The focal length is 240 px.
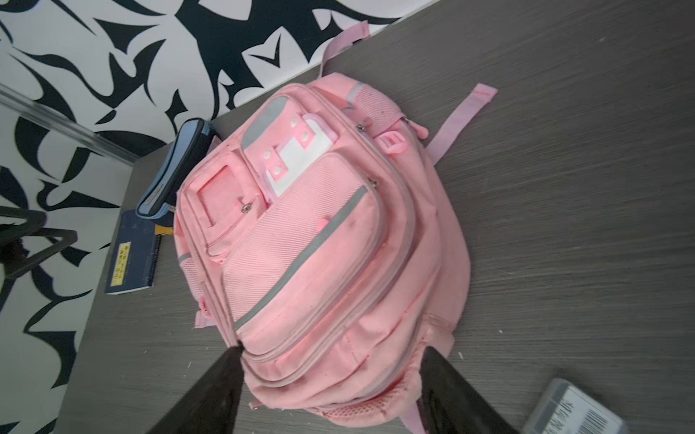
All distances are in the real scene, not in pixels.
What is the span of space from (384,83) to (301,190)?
9.58 inches

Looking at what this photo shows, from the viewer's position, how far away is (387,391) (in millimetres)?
206

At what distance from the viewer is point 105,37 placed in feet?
1.54

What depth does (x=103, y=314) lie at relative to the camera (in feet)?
1.95

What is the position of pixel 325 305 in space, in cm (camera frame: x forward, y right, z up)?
(21.3, -0.8, -7.2)

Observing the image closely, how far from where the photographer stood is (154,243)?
1.740ft

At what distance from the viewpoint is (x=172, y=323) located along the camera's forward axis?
0.46m

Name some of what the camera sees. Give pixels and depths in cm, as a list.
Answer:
- bag (319,245): 22.7 cm

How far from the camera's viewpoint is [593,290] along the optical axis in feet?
0.68

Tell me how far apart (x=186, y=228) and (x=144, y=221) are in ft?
0.94

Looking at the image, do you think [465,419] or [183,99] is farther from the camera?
[183,99]

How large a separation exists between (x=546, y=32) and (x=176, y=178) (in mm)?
614

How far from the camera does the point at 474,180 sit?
0.920 ft

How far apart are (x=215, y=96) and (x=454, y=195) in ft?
1.90

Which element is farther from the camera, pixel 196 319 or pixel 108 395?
pixel 108 395

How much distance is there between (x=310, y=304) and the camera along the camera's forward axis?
223 millimetres

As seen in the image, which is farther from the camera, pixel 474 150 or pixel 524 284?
pixel 474 150

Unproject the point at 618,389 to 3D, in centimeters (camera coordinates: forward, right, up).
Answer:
(18.4, 21.6, -12.2)
